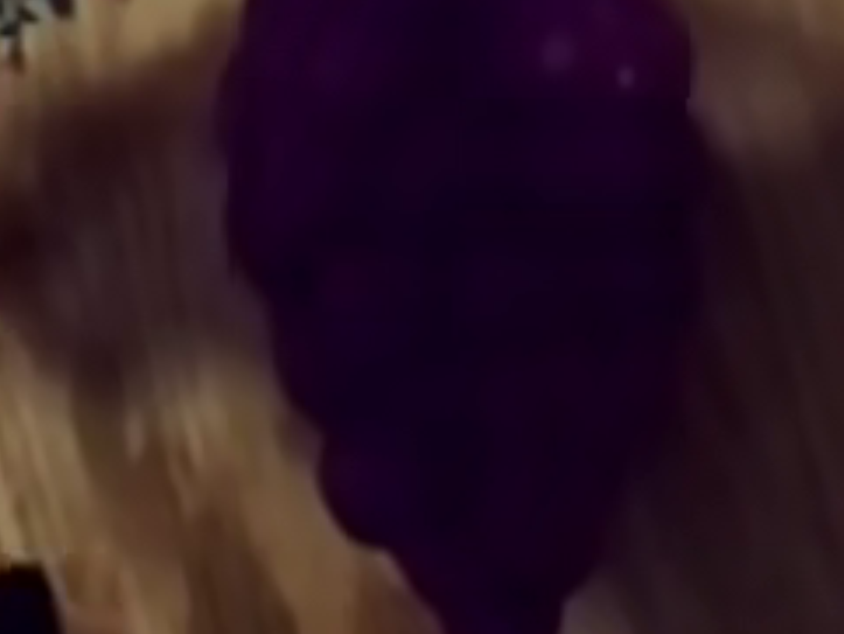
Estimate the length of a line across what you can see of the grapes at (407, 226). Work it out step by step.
Actual span ≈ 6.1 cm
Edge pixels: (250, 280), (698, 127)
Span in the image = √((698 − 250)² + (280 − 127)²) = 473 px
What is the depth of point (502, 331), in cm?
16.7
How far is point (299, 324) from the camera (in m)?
0.176
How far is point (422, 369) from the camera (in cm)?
17.1
